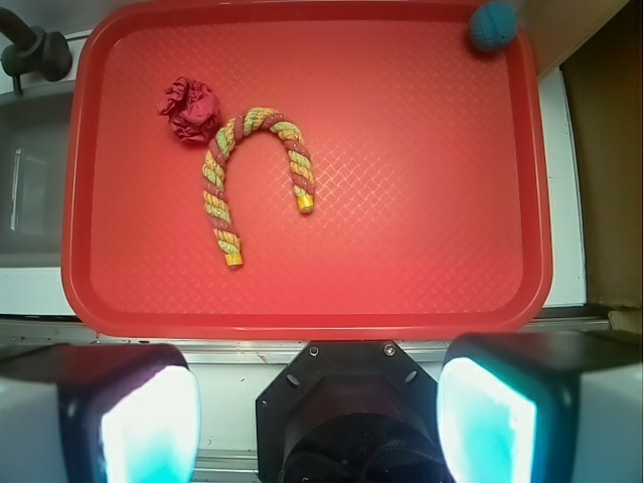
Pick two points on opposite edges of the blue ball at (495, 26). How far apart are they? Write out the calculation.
Real size ~ 4.0 cm
Edge pixels: (469, 26), (517, 26)
Size in the image = 517 - 469 = 48 px
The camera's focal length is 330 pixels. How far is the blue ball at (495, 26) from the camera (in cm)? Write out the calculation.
Distance from the camera = focal length * real size / size in the image = 330 * 4.0 / 48 = 27.5 cm
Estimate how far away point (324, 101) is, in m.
0.29
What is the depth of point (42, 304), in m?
0.29
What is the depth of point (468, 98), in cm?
28.5
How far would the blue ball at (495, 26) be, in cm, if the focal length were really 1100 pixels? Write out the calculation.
Distance from the camera = focal length * real size / size in the image = 1100 * 4.0 / 48 = 91.7 cm
